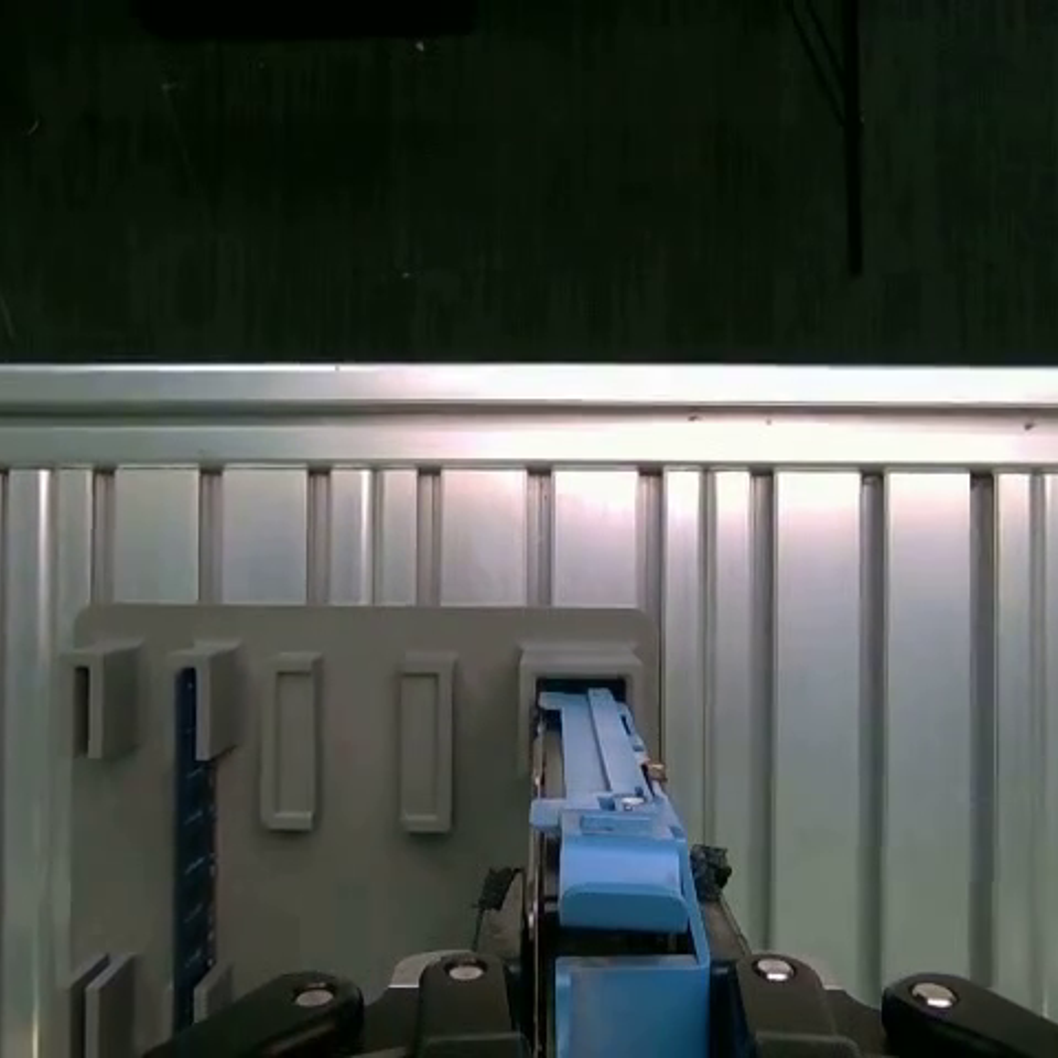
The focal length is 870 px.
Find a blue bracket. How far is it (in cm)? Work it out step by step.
Pixel: (622, 871)
Edges: (561, 882), (691, 867)
Size in the image = √((691 − 561)² + (882 − 867)²) = 131 px
Physical size ≈ 2.0 cm
Depth = focal length × physical size / size in the image = 870 × 2.0 / 131 = 13.3 cm
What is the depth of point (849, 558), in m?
0.312
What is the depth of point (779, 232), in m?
1.135
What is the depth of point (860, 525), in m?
0.313
